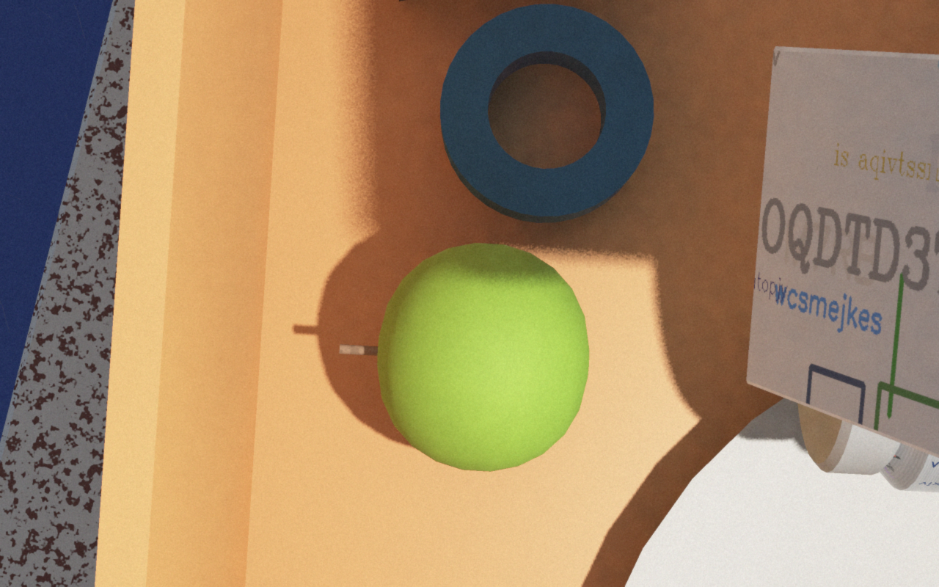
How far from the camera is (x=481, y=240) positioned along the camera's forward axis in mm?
520

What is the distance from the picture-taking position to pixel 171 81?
354 mm

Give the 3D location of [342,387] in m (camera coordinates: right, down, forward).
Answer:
(-0.035, 0.026, 0.518)

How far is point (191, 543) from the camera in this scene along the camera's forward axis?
0.406 m

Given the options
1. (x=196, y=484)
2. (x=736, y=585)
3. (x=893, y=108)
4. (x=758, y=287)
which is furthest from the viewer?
(x=736, y=585)

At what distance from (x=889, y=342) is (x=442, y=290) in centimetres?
17.6

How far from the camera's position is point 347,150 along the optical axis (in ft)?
1.710

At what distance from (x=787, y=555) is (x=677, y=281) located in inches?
3.19

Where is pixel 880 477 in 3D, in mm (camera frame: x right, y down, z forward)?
(112, 50, 506)

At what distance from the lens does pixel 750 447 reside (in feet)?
1.629

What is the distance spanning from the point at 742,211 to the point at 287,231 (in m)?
0.127

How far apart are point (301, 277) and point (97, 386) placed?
0.212 feet

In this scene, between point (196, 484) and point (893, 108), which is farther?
point (196, 484)

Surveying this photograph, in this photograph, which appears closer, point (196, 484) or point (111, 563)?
point (111, 563)

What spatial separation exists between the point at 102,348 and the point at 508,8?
14.8 cm

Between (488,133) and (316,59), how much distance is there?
0.187 feet

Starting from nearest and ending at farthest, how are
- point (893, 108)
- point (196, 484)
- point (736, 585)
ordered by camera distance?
point (893, 108)
point (196, 484)
point (736, 585)

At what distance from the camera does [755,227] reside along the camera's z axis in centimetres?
52.0

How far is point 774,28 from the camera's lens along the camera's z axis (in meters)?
0.524

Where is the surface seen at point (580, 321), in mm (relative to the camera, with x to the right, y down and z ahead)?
(28, 7, 478)

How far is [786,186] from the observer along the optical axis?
1.113 ft

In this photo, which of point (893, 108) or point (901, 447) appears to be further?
point (901, 447)

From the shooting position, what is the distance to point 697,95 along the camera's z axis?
522 mm
